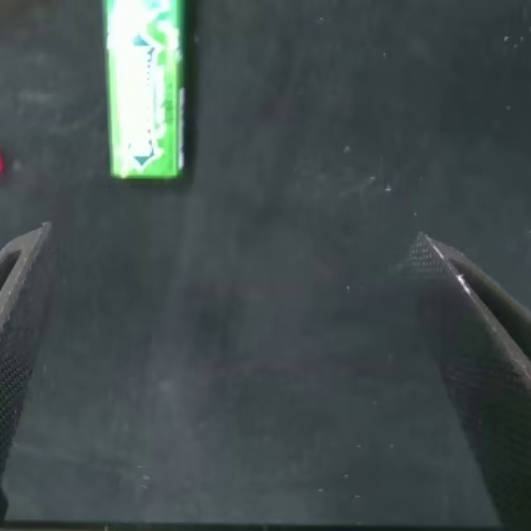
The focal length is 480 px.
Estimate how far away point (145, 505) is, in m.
0.284
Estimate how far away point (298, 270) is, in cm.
23.0
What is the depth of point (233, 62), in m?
0.200
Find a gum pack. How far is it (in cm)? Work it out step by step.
Pixel: (146, 90)
Edge pixels: (108, 89), (185, 89)
Size in pixels = 185 − 108 = 77 px
Physical size ≈ 3.0 cm
Depth = focal length × physical size / size in pixels = 480 × 3.0 / 77 = 18.7 cm
